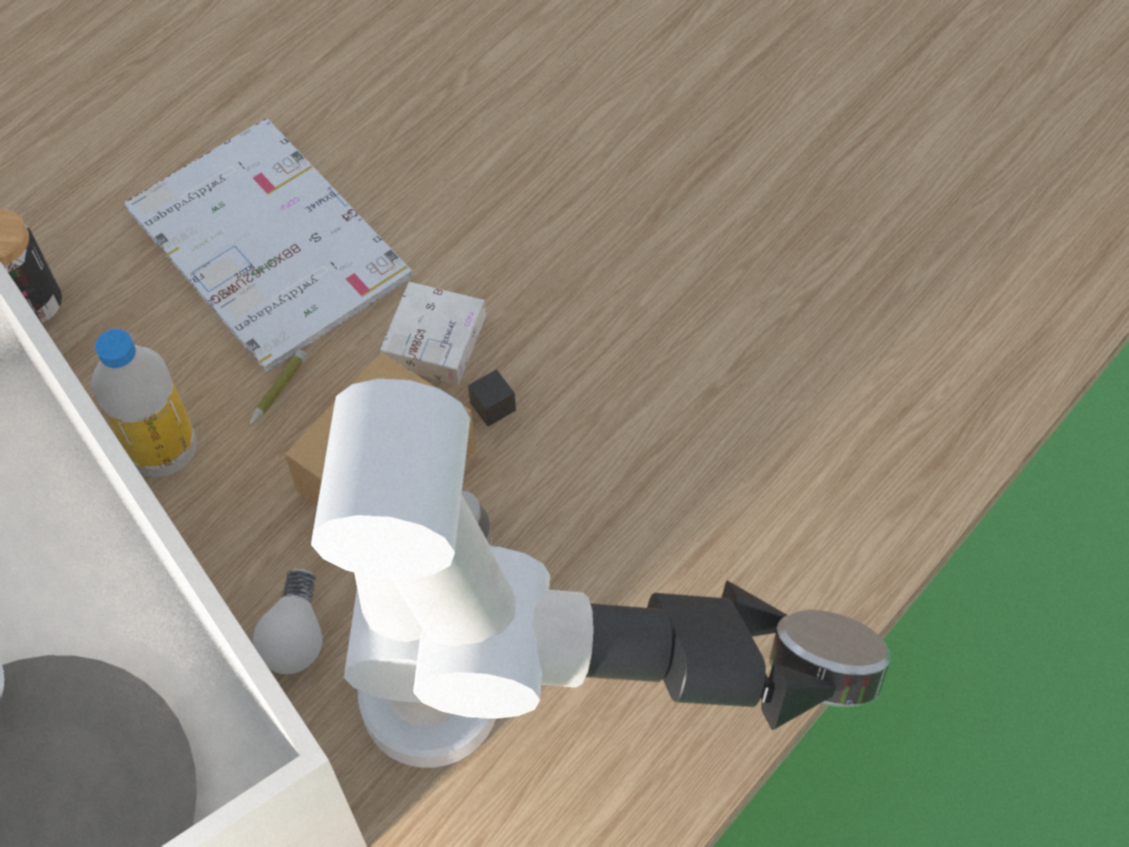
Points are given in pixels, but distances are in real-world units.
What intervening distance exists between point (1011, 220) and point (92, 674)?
0.951 meters

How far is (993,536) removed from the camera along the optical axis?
2386 mm

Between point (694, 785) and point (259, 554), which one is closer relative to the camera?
point (694, 785)

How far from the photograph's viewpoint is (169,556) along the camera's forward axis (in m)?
1.162

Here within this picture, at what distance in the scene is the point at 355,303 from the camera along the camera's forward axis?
1505 millimetres

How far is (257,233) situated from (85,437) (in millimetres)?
300

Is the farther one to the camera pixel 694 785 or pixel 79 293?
pixel 79 293

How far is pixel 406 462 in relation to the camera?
0.938 meters

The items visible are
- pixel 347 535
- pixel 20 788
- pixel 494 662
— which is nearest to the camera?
pixel 347 535

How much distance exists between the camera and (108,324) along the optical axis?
1510 millimetres

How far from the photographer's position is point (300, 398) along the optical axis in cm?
146.5

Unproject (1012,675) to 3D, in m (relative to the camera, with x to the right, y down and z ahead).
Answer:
(0.640, 0.359, 2.275)

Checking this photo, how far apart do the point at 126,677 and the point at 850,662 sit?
0.592m

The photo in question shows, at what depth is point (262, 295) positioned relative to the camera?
1511mm

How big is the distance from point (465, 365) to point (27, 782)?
0.520m

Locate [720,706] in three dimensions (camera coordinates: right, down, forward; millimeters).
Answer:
(128, 233, 1310)

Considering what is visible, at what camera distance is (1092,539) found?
2.381 metres
